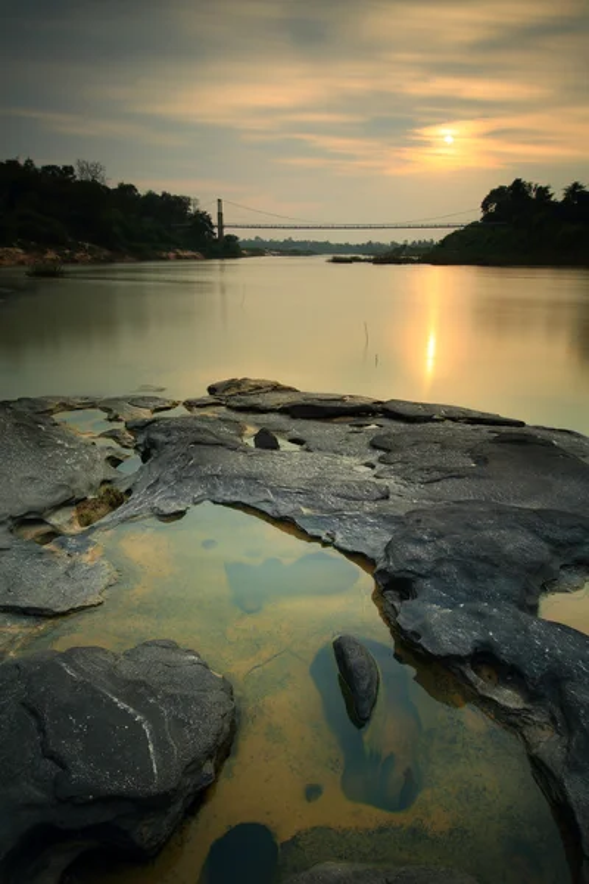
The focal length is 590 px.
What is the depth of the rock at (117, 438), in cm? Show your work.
Endpoints: (100, 433), (134, 447)
Actual span ≈ 32.1 cm
Apparent span = √((134 − 100)² + (447 − 433)²) = 37 px
Distance from the camera = focal length × actual span / apparent span = 590 × 32.1 / 37 = 511.9 cm
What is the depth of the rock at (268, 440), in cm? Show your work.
Endpoints: (253, 441), (278, 441)
Actual span ≈ 19.7 cm
Apparent span = 278 − 253 = 25 px
Distance from the camera = focal length × actual span / apparent span = 590 × 19.7 / 25 = 464.9 cm
